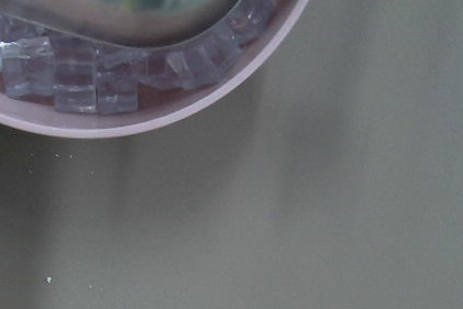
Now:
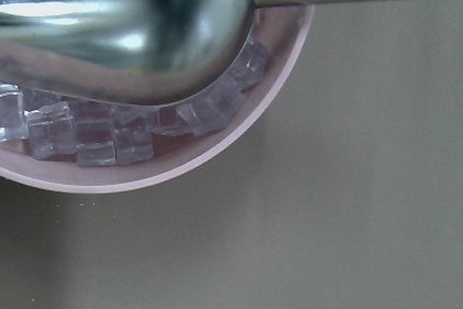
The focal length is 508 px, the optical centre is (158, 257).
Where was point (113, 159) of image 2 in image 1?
[94, 107]
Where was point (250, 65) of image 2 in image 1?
[251, 16]
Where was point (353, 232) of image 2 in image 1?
[340, 215]
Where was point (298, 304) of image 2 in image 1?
[275, 284]
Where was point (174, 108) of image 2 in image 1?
[163, 55]
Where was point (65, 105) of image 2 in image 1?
[46, 40]
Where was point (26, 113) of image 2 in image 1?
[2, 45]
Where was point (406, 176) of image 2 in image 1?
[401, 162]
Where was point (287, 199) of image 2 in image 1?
[275, 173]
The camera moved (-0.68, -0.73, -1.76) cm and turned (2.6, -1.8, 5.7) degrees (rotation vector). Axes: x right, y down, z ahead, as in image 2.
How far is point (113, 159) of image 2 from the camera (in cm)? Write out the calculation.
Match in image 1: (94, 107)
Lens distortion: small
With the camera's turn undone = (94, 107) rotated by (-2.6, 1.8, -5.7) degrees = (98, 138)
Shift in y = 138 - 159 = -21 px
Pixels from centre = 138 - 257 = -119 px
Depth = (focal length × move down - pixels from centre × move ahead) / shift = (508 × (-0.73) - (-119) × (-1.76)) / (-21) = (-370.84 - 209.44) / (-21) = -580.28 / (-21) = 27.6 cm
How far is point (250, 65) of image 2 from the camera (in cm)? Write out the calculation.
Match in image 1: (251, 16)
Lens distortion: small
With the camera's turn undone = (251, 16) rotated by (-2.6, 1.8, -5.7) degrees = (243, 34)
Shift in y = 34 - 65 = -31 px
Pixels from centre = 34 - 257 = -223 px
Depth = (focal length × move down - pixels from centre × move ahead) / shift = (508 × (-0.73) - (-223) × (-1.76)) / (-31) = (-370.84 - 392.48) / (-31) = -763.32 / (-31) = 24.6 cm
